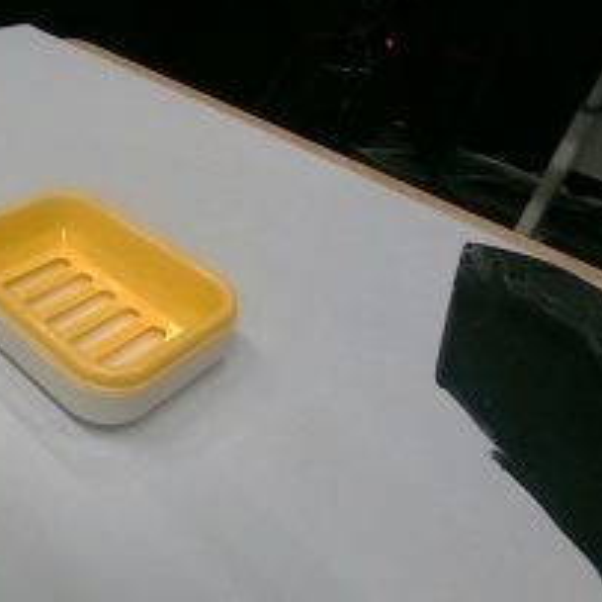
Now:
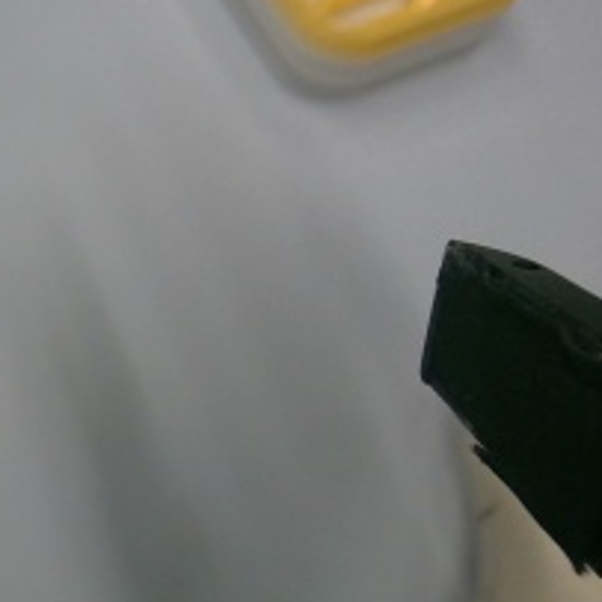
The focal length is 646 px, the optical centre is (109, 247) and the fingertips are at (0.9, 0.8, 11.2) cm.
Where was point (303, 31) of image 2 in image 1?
[83, 375]
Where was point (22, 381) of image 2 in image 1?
out of view
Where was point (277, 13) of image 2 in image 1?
[58, 366]
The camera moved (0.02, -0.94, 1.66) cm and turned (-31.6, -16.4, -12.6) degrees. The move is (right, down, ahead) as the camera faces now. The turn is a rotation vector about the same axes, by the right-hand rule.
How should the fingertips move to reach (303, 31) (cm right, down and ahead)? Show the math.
In image 1: (83, 375)
Lens distortion: small, but there's too little parallax to triangulate reliably
Depth by eye ≈ 21.4 cm
Right of the camera = (x - centre x) * depth / focal length = (303 - 109) * 21.4 / 646 = 6.4 cm
Down from the camera = (y - centre y) * depth / focal length = (31 - 247) * 21.4 / 646 = -7.2 cm
From the fingertips = (right, down, depth) - fingertips = (6.4, -7.2, 21.4) - (0.9, 0.8, 11.2) = (5.5, -8.0, 10.2) cm
If I closed now, would that point be between the fingertips? no
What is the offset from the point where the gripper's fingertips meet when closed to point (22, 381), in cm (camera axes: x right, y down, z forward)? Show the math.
In image 1: out of view, so can't triangulate
Depth by eye ≈ 20.1 cm
Right of the camera = (x - centre x) * depth / focal length = (22 - 109) * 20.1 / 646 = -2.7 cm
Down from the camera = (y - centre y) * depth / focal length = (381 - 247) * 20.1 / 646 = 4.2 cm
From the fingertips = (right, down, depth) - fingertips = (-2.7, 4.2, 20.1) - (0.9, 0.8, 11.2) = (-3.6, 3.4, 8.9) cm
If I closed now, would that point be between the fingertips? no
